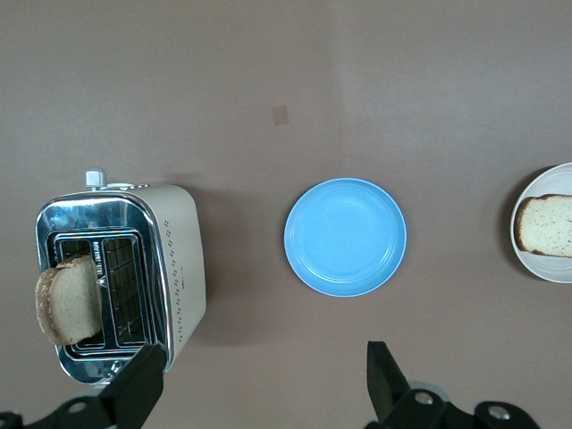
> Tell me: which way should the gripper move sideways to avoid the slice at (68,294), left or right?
right
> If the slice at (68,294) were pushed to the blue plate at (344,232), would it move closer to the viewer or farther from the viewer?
farther
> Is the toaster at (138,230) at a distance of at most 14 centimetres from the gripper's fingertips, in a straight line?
No.
